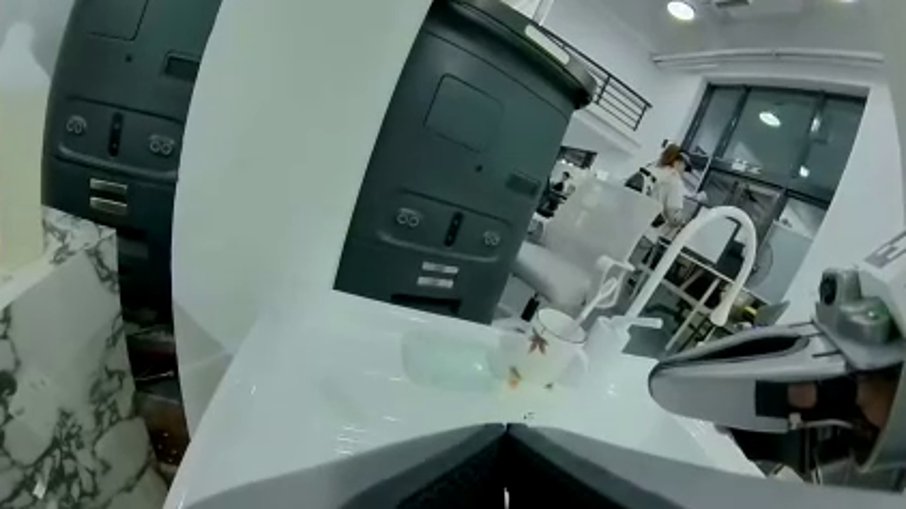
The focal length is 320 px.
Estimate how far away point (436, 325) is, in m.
0.431
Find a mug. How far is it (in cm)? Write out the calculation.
Position in the image: (539, 355)
Edge pixels: (542, 308), (548, 385)
Span in pixels = sqrt((548 - 542)**2 + (385 - 308)**2) = 77 px
True span ~ 10.9 cm
Distance from the camera = focal length * true span / span in pixels = 320 * 10.9 / 77 = 45.3 cm
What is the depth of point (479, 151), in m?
0.696
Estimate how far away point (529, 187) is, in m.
0.821
